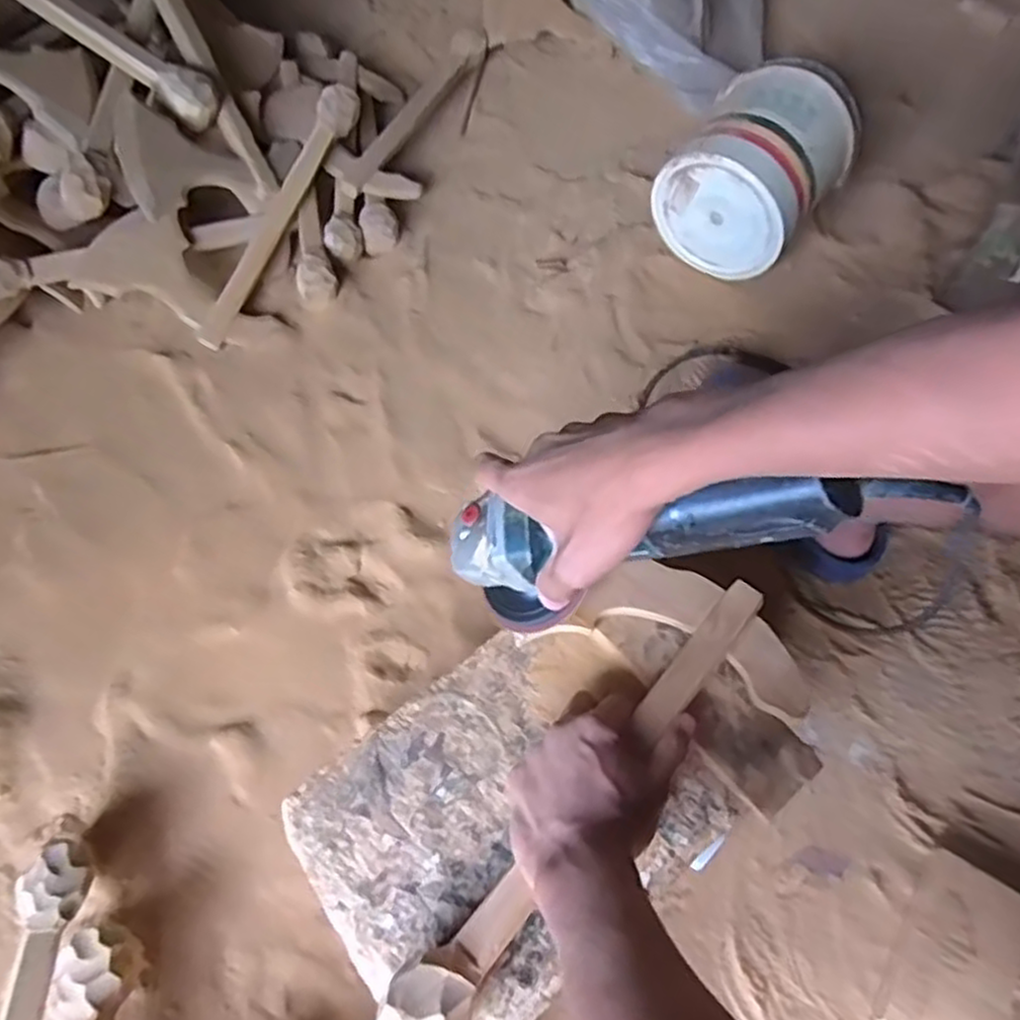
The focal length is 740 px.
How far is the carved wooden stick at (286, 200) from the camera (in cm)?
96.0
